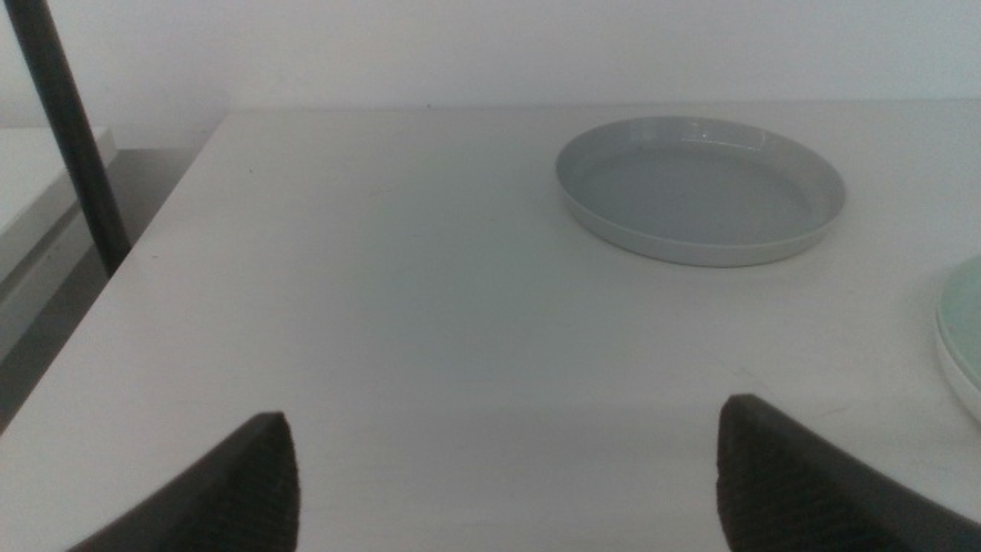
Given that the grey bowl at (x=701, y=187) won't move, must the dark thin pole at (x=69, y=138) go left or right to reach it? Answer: right
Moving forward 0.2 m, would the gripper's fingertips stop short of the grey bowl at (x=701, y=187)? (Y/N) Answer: Y
